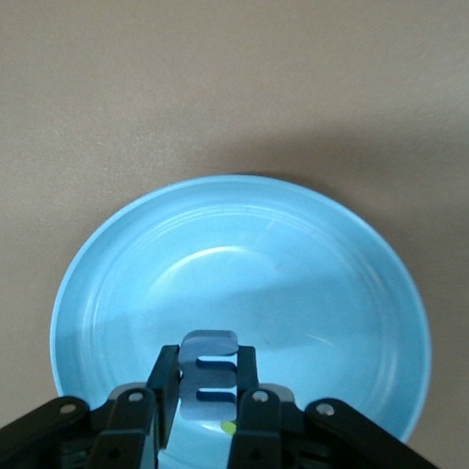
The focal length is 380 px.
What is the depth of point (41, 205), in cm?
21.6
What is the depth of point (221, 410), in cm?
14.9
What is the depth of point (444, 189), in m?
0.20
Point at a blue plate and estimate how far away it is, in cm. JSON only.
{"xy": [259, 258], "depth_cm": 20.7}
